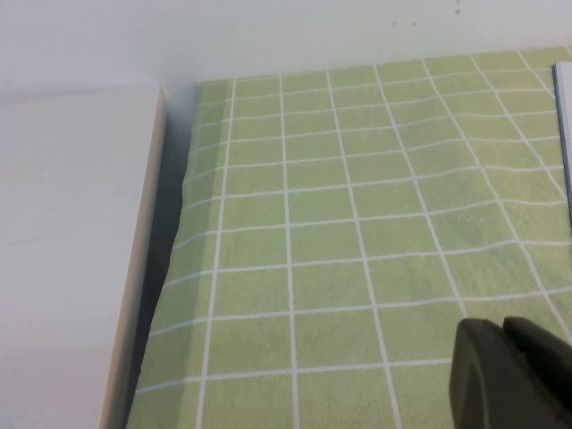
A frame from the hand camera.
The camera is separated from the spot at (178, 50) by 57 cm.
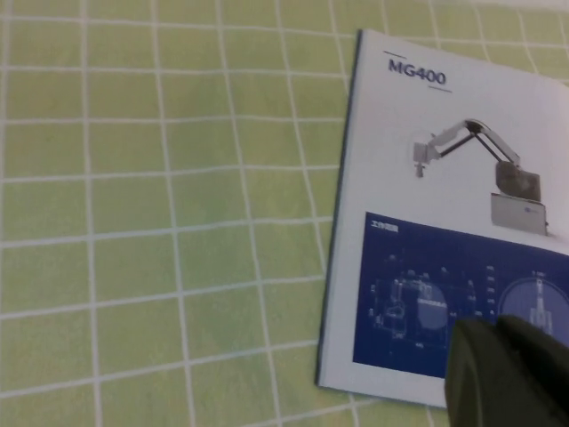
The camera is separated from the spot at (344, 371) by 35 cm.
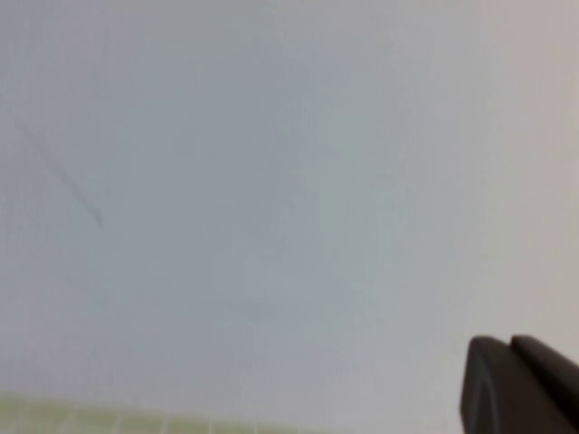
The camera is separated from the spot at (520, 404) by 9 cm.
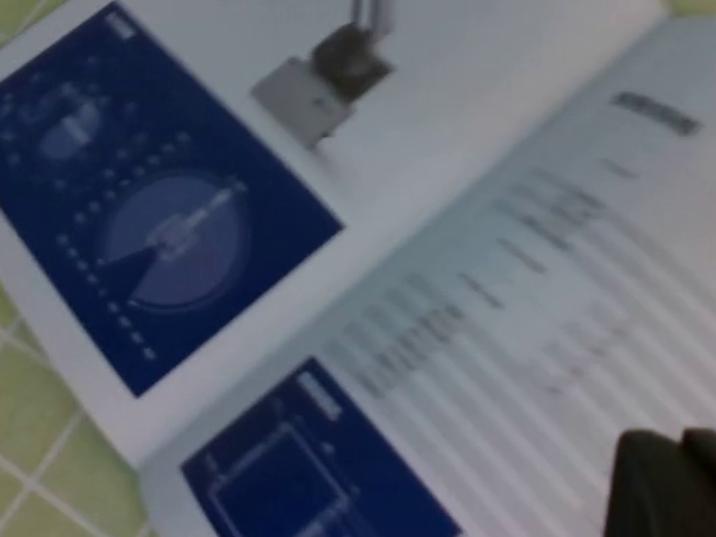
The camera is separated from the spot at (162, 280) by 33 cm.
